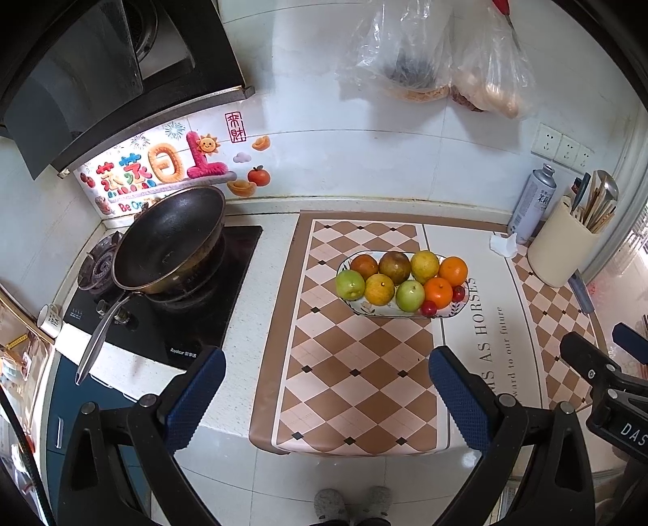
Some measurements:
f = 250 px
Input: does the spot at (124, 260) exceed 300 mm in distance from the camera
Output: yes
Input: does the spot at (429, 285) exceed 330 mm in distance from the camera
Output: yes
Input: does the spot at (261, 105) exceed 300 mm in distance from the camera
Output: yes
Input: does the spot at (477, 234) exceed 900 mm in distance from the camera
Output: no
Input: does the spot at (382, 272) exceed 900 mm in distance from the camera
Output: no
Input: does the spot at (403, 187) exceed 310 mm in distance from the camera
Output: yes
